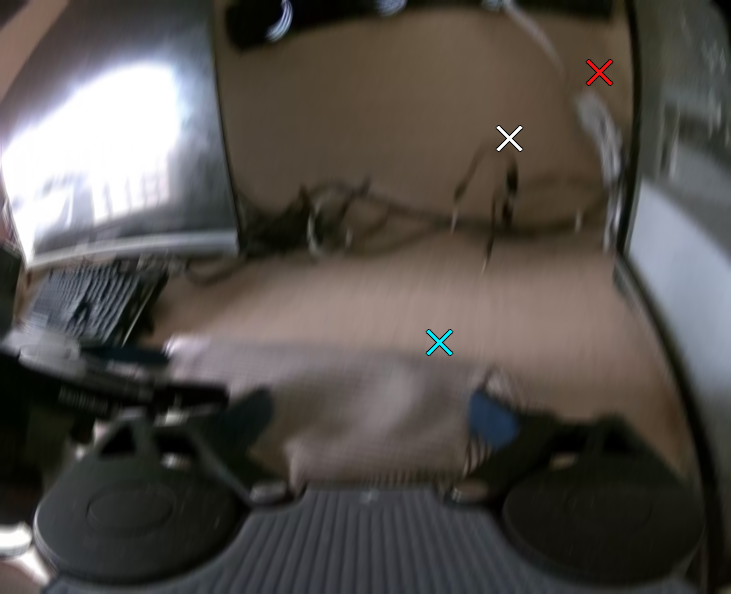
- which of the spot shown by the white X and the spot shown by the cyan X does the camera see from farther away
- the spot shown by the white X
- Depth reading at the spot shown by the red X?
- 9.6 in
